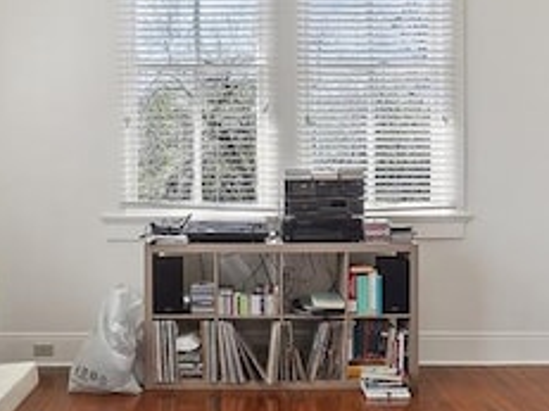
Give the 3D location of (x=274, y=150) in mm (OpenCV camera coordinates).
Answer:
(11, -304, 4800)

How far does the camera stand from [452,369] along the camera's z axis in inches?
186

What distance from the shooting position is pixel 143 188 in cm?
486

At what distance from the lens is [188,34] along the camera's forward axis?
479cm

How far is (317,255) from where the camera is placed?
4.66 meters

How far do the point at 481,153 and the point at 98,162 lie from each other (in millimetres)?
2093

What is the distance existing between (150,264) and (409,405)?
1.41 metres

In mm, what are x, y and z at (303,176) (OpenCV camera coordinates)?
(152, -146, 4369)

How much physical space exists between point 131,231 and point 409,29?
6.15ft

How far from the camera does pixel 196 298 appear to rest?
4429 millimetres

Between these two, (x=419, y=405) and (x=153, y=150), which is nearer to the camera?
(x=419, y=405)

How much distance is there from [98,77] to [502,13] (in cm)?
224

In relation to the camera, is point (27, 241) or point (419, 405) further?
point (27, 241)

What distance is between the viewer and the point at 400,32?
471cm

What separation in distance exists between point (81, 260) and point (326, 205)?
1437mm

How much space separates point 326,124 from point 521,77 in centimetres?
112

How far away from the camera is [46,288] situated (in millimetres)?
4947

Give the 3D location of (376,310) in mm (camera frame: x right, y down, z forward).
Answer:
(518, 518, 4347)

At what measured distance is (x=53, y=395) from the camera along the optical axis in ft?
14.5

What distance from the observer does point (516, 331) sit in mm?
4752
